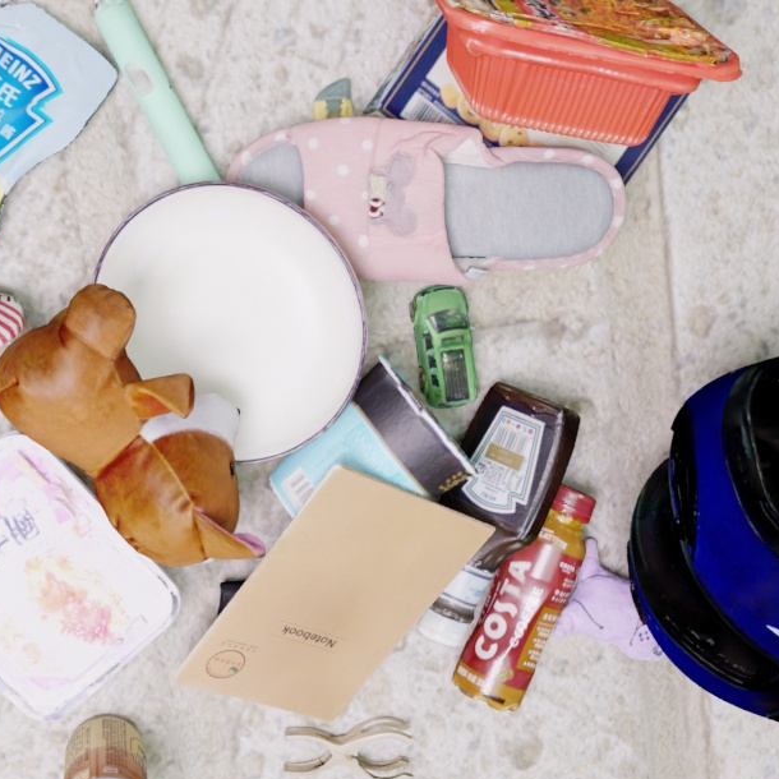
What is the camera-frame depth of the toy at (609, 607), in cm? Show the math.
Opposite edges: (558, 619), (664, 656)
Real span across the line of sight ≈ 8.9 cm
Span in pixels = √((664 - 558)² + (656 - 619)²) = 112 px
Focal length ≈ 1170 px
Distance = focal length · real span / span in pixels = 1170 · 8.9 / 112 = 93.0 cm
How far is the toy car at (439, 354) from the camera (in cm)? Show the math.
Opposite edges: (435, 286), (451, 408)
Real span across the line of sight ≈ 9.0 cm
Span in pixels = √((451 - 435)² + (408 - 286)²) = 123 px
Distance = focal length · real span / span in pixels = 1170 · 9.0 / 123 = 85.6 cm
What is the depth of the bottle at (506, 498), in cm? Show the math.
Opposite edges: (536, 395), (436, 642)
Real span across the line of sight ≈ 19.8 cm
Span in pixels = √((536 - 436)² + (642 - 395)²) = 266 px
Distance = focal length · real span / span in pixels = 1170 · 19.8 / 266 = 87.1 cm
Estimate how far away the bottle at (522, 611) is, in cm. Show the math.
Opposite edges: (577, 491), (479, 700)
Real span across the line of sight ≈ 17.7 cm
Span in pixels = √((577 - 479)² + (700 - 491)²) = 231 px
Distance = focal length · real span / span in pixels = 1170 · 17.7 / 231 = 89.6 cm
